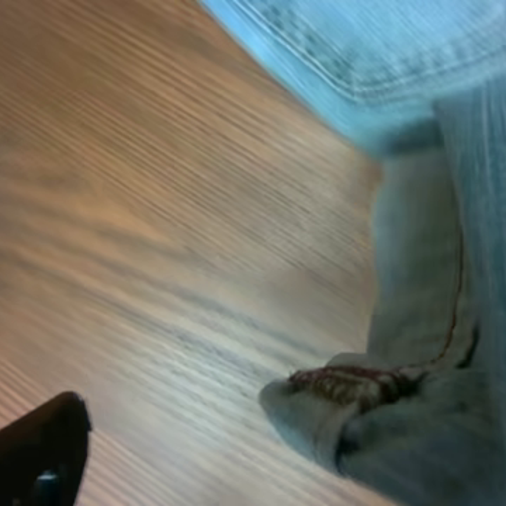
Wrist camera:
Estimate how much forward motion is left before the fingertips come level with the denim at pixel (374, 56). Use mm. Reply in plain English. Along where the gripper points, the separation between its tips and the denim at pixel (374, 56) is 128 mm.
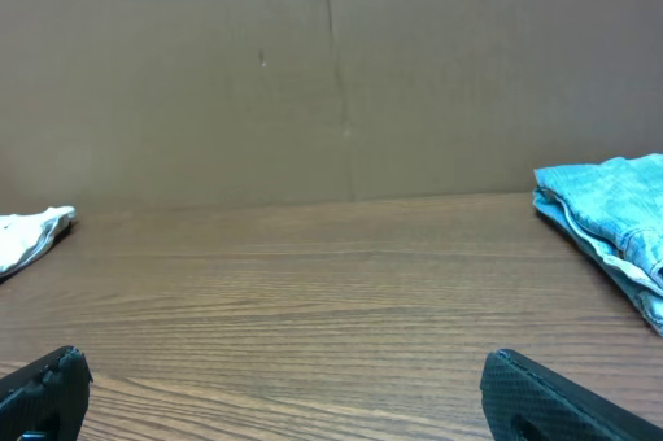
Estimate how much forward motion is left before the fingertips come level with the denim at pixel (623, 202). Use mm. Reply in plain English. Along where the gripper points, the separation between its tips and the denim at pixel (623, 202) is 278 mm.
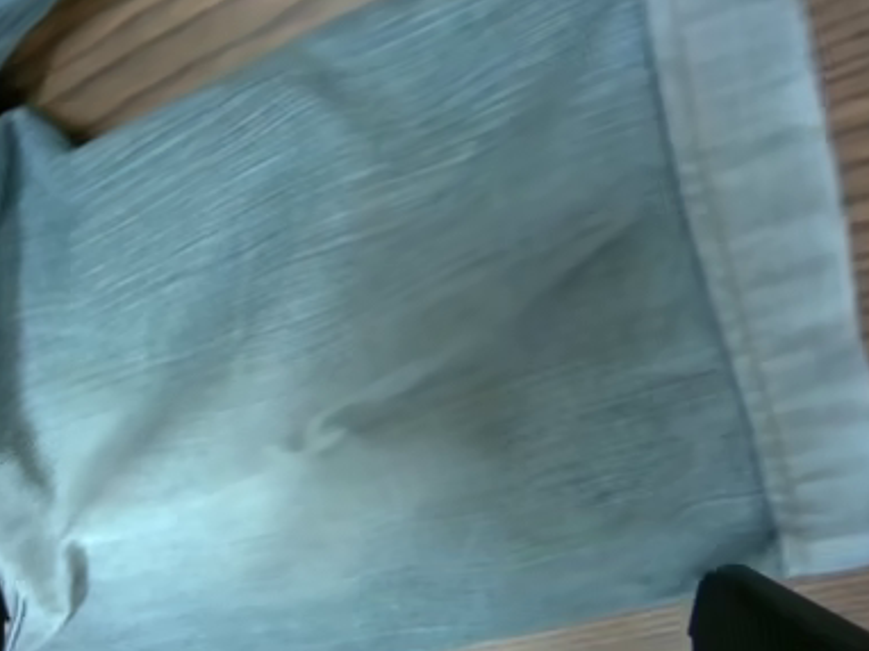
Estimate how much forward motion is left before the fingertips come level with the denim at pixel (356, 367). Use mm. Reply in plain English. Along where the gripper points, the separation between its tips and the denim at pixel (356, 367) is 147 mm.
